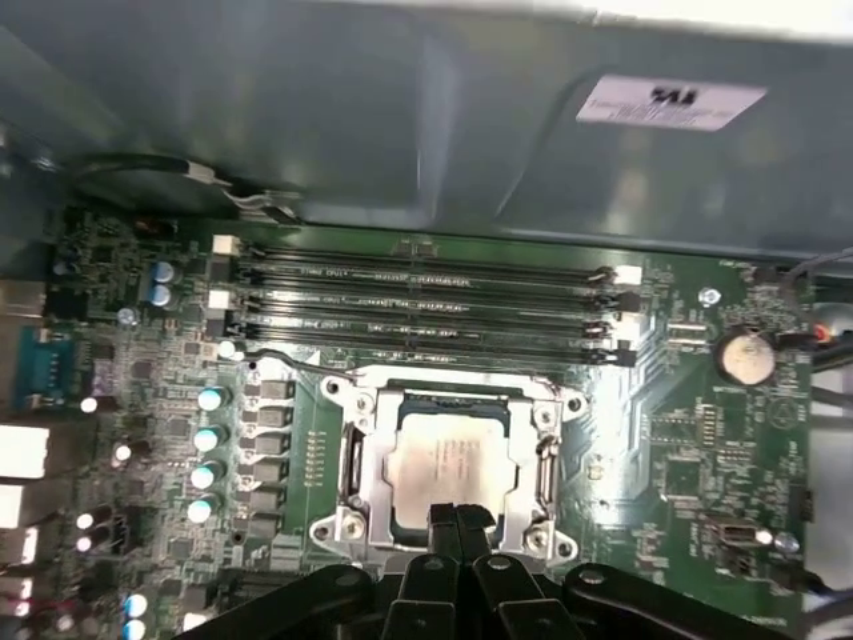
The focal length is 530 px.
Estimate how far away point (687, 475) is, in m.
0.207
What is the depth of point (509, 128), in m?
0.117
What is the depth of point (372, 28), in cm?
8.7
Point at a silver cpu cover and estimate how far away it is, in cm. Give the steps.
Pixel: (433, 436)
Endpoints: (340, 462), (556, 476)
Size in pixels = √((556 - 340)² + (476 - 462)²) = 216 px
Actual size ≈ 8.2 cm
Distance from the camera = focal length · actual size / size in pixels = 530 · 8.2 / 216 = 20.1 cm
